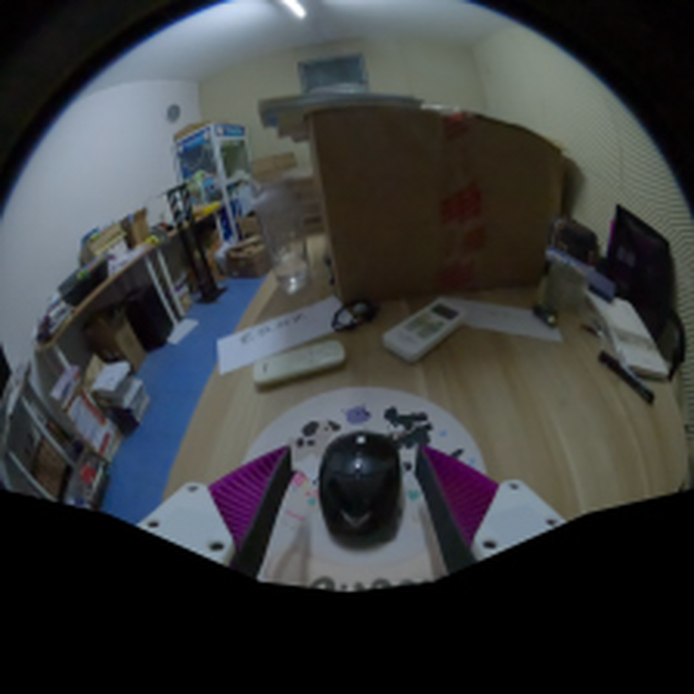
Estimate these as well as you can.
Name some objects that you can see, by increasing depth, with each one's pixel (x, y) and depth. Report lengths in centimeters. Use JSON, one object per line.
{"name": "black computer mouse", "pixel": [360, 491], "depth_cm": 16.8}
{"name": "cardboard box", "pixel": [416, 202], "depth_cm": 34.0}
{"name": "white remote control", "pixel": [326, 354], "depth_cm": 34.5}
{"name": "white remote control", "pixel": [429, 326], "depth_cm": 35.7}
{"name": "white paper sheet", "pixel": [487, 317], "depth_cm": 38.4}
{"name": "white paper sheet", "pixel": [243, 348], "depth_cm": 40.3}
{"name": "cardboard box", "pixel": [137, 227], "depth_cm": 158.8}
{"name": "cardboard box", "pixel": [249, 258], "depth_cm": 228.8}
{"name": "cardboard box", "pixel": [264, 168], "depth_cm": 259.1}
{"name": "cardboard box", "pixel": [249, 224], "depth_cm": 263.4}

